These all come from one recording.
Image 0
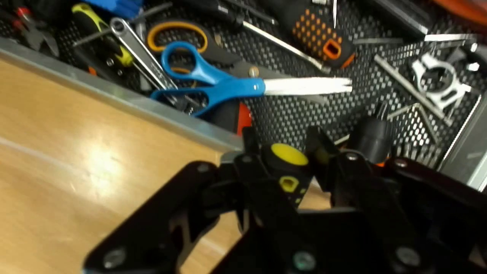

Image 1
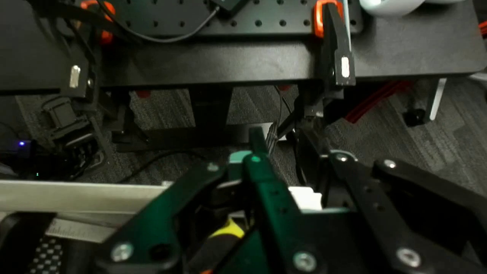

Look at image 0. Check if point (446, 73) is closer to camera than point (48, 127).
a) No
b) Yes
a) No
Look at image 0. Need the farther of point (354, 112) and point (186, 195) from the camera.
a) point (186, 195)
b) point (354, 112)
b) point (354, 112)
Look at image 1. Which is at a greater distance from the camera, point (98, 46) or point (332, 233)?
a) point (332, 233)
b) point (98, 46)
b) point (98, 46)
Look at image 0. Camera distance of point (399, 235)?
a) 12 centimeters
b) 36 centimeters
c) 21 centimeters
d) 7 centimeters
d) 7 centimeters
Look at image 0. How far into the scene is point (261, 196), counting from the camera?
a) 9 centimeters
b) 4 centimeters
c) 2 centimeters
a) 9 centimeters
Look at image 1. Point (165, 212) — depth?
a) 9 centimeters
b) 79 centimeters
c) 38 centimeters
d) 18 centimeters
a) 9 centimeters
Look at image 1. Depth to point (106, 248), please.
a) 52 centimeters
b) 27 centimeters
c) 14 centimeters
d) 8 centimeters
d) 8 centimeters
